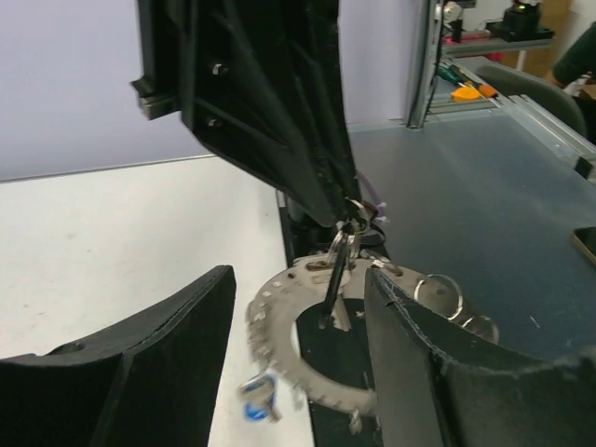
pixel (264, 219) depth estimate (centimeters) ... 62.4
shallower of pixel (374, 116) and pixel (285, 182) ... pixel (285, 182)
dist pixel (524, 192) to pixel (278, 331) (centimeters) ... 57.4
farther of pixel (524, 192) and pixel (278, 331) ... pixel (524, 192)
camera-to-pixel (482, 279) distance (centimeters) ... 50.1
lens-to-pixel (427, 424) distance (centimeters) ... 6.5
